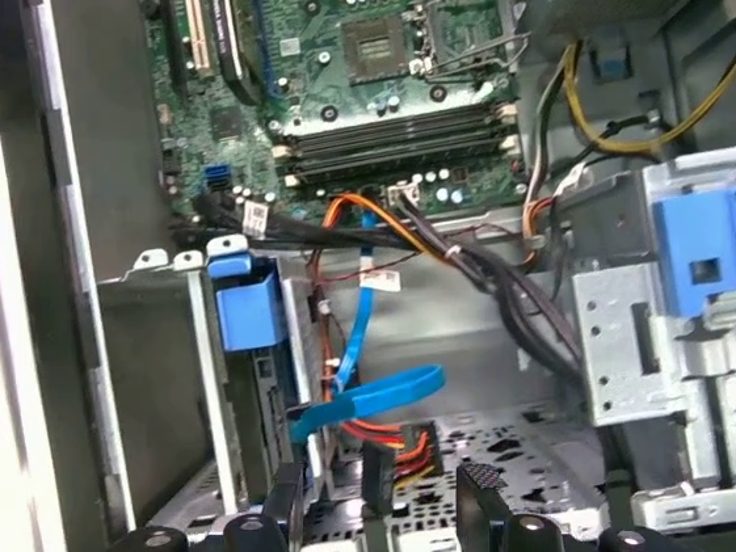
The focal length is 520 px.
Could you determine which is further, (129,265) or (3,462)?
(3,462)

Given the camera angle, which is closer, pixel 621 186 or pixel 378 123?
pixel 621 186

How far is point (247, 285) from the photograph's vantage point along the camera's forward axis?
22.4cm

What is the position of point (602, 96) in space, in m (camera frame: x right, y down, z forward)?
(0.161, -0.124, 0.364)

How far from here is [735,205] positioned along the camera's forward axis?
7.82 inches

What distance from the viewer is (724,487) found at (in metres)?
0.207

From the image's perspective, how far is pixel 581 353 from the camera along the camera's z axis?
21.1 centimetres

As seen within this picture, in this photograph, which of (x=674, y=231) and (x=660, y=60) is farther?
(x=660, y=60)

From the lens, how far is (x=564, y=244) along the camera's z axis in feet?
0.957

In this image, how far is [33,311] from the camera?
0.204m

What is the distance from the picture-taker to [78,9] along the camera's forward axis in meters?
0.262

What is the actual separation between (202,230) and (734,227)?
0.854ft

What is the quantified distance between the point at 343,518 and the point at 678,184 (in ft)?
0.647

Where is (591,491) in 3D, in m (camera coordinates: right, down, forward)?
(0.096, 0.093, 0.224)

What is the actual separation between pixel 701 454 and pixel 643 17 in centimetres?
25.8

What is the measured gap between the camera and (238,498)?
0.731ft

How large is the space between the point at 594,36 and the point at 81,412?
360mm

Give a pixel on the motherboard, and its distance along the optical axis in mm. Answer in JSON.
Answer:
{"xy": [391, 43], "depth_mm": 357}
